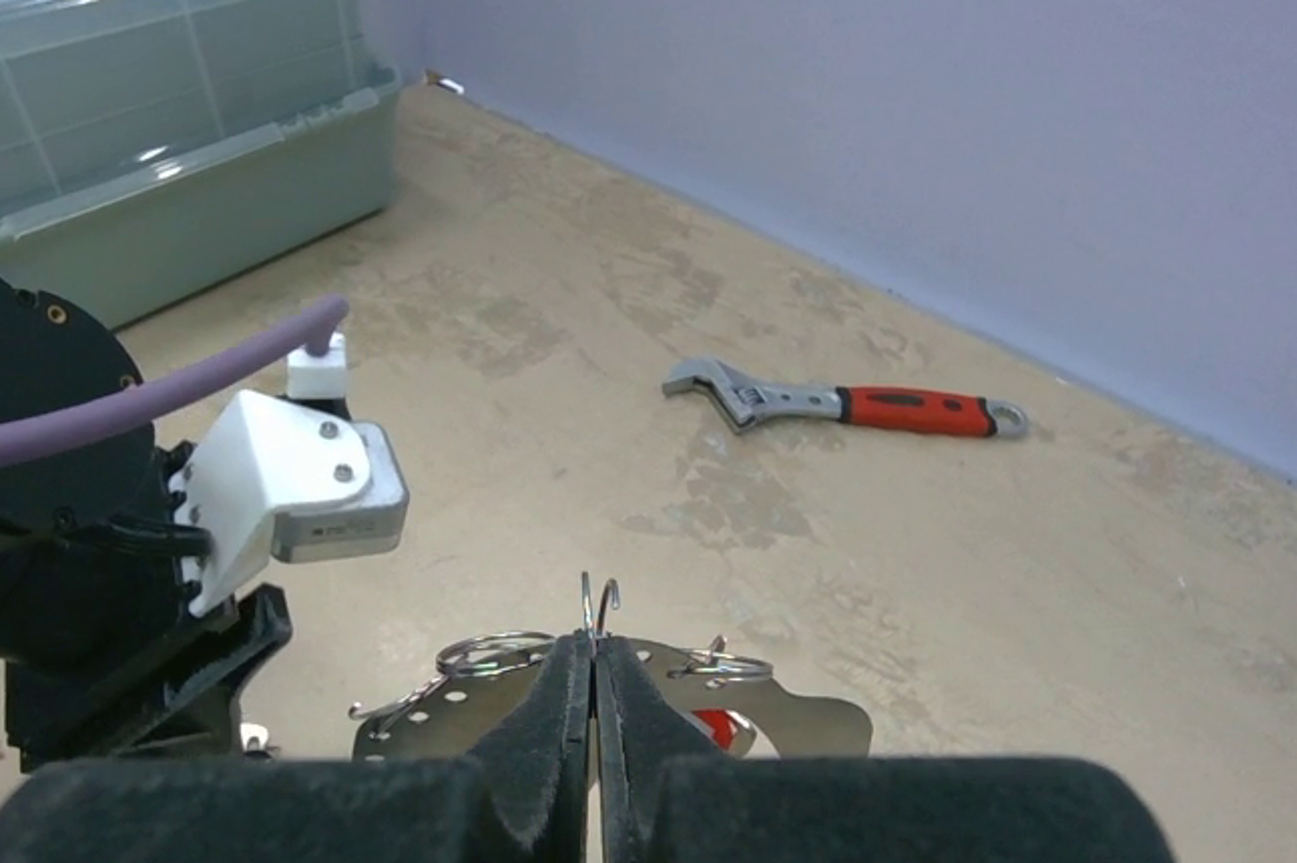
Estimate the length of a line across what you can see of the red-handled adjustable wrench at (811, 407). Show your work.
Real size: about 24.7 cm
Endpoints: (663, 386), (1013, 436)
Size in pixels = sqrt((1013 - 663)^2 + (436 - 386)^2) = 354 px
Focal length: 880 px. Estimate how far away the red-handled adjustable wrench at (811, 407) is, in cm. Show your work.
Depth = focal length * real size / size in pixels = 880 * 24.7 / 354 = 61.4 cm
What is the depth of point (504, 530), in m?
0.52
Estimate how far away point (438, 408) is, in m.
0.58
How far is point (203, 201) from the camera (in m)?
0.59
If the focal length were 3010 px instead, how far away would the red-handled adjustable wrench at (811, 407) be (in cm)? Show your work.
Depth = focal length * real size / size in pixels = 3010 * 24.7 / 354 = 210.0 cm
